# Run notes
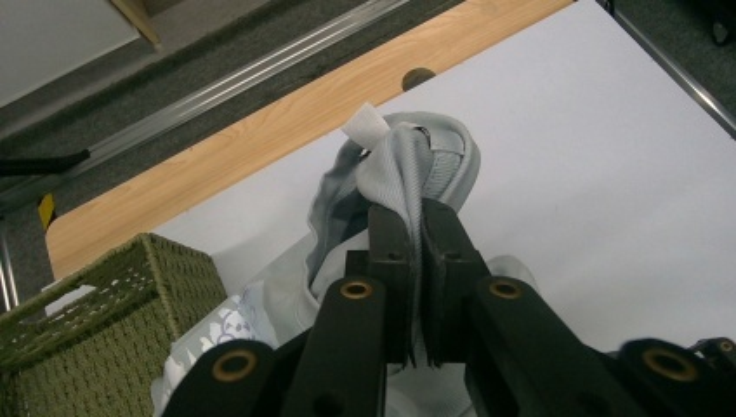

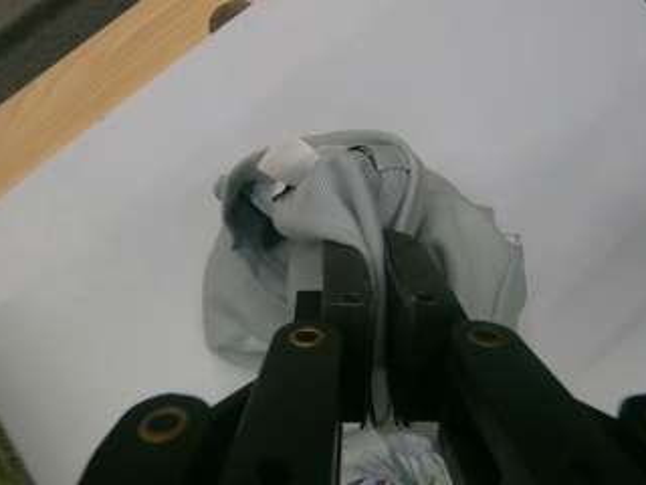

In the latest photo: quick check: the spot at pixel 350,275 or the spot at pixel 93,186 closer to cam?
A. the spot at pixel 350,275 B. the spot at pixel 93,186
A
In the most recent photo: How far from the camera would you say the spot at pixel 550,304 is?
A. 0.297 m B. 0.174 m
A
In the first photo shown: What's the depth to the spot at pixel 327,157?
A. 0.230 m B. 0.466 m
B
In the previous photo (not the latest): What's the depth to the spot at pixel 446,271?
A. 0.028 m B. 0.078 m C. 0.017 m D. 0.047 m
B
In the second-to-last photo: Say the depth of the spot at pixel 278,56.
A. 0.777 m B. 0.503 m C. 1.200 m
C
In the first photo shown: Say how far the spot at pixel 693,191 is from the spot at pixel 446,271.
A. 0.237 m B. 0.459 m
B
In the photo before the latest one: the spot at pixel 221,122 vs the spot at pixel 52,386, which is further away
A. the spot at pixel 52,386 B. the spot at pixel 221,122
B
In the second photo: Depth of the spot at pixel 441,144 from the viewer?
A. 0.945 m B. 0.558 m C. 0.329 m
C
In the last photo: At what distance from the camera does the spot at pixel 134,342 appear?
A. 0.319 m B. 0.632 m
A
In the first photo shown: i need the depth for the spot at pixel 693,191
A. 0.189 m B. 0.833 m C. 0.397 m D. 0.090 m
C
